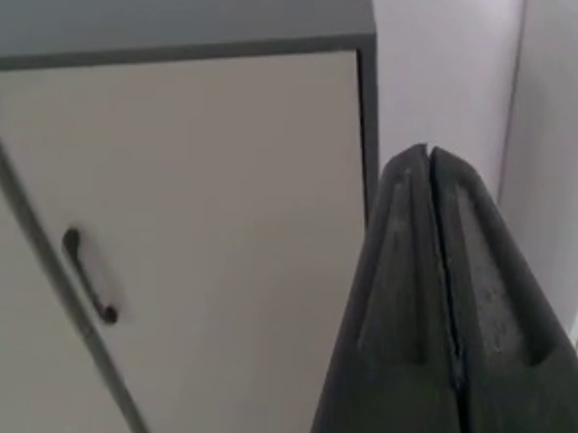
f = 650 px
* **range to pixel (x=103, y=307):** 17.9 in
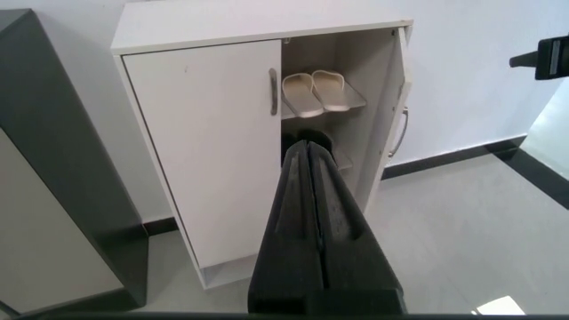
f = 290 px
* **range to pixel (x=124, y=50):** 14.0 in
